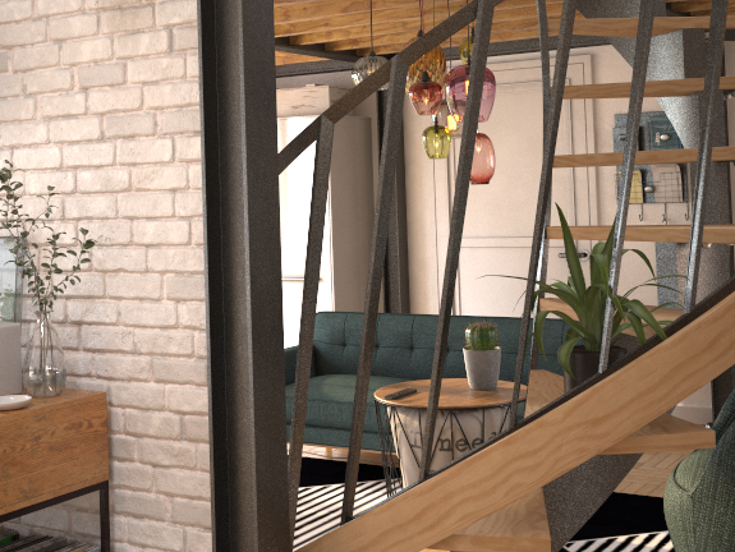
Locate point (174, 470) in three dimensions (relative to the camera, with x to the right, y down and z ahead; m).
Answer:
(-0.50, 0.50, 2.98)

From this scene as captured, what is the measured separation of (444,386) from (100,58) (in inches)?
99.7

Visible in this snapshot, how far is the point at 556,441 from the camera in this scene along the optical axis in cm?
267

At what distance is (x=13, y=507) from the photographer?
2782 millimetres

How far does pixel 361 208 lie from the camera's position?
26.0 feet

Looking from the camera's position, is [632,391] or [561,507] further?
[561,507]

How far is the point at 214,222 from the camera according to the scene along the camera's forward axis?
2771 millimetres

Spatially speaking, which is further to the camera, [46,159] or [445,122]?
[445,122]

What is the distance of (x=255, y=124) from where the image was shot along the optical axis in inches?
106

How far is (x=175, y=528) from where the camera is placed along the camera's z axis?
299 centimetres

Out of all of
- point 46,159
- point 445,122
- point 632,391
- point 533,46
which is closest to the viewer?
point 632,391

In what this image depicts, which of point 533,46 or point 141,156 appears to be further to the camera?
point 533,46

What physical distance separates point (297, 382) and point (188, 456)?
1.09 feet

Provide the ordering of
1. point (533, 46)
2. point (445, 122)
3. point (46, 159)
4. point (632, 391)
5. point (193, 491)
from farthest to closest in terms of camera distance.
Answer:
point (533, 46), point (445, 122), point (46, 159), point (193, 491), point (632, 391)

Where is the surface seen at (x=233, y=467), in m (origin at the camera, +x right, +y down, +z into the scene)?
(-0.33, 0.46, 2.83)

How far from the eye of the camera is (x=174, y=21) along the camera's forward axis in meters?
2.87

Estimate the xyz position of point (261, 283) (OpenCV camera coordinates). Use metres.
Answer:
(-0.25, 0.02, 2.73)

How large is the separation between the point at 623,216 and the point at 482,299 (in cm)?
502

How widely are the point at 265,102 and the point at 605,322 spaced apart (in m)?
0.97

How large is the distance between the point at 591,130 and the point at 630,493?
2563 millimetres

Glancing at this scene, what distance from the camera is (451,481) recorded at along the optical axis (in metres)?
2.72

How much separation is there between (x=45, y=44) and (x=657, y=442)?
193 cm

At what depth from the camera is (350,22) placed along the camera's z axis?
6109 millimetres
